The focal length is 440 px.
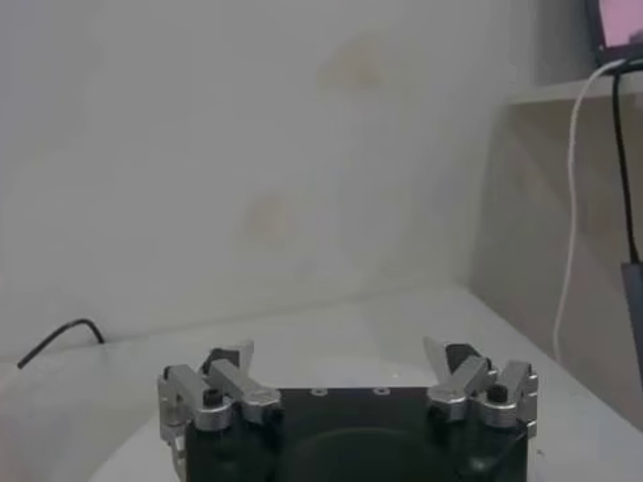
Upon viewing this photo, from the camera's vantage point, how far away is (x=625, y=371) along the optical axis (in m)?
0.66

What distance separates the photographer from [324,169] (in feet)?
1.85

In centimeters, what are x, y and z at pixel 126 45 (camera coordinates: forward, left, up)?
(49.5, 22.3, 22.3)

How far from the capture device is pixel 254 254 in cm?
57.9

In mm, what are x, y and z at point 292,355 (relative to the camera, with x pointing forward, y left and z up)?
(489, 33, -129)

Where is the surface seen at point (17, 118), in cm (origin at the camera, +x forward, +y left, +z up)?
(50.3, 35.4, 14.2)

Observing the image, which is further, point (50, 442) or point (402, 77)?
point (402, 77)

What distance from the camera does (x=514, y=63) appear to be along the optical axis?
563 mm

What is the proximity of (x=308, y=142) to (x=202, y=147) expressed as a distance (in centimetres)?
13.1

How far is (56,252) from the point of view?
0.54m

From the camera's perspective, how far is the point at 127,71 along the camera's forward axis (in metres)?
0.50

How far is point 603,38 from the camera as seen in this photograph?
0.49 meters

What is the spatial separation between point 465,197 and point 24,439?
0.57 metres

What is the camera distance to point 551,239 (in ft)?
2.07

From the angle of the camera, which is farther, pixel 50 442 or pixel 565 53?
pixel 565 53

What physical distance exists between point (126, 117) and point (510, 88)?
0.49 meters

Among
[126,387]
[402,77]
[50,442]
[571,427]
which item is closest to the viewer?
[571,427]

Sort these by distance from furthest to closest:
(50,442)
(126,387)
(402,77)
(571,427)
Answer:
(402,77) > (126,387) > (50,442) > (571,427)

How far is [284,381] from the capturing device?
1.438 ft

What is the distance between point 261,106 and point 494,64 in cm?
30.5

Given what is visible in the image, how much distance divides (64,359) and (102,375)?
90 mm

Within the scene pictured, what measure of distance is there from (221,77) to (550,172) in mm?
459

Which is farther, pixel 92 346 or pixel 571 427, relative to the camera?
pixel 92 346
